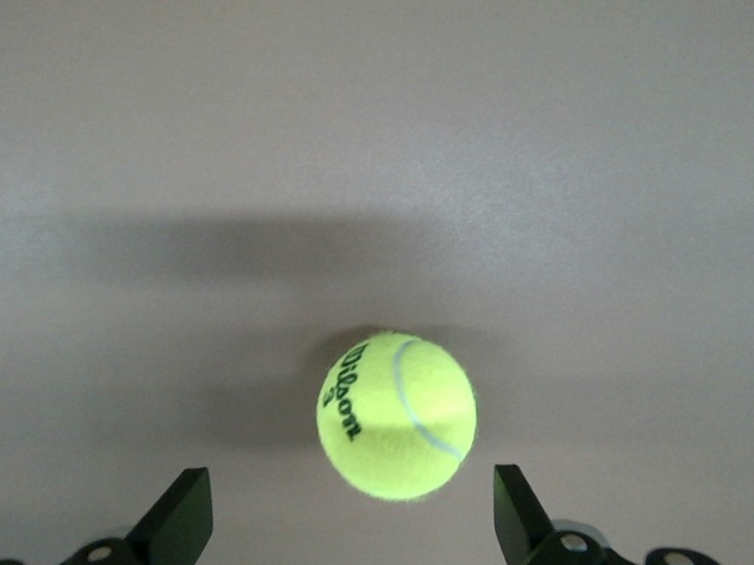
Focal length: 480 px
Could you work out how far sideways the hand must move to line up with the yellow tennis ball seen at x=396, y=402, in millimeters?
Right 16 mm.
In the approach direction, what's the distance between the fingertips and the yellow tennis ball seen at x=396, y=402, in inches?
~0.8 in.
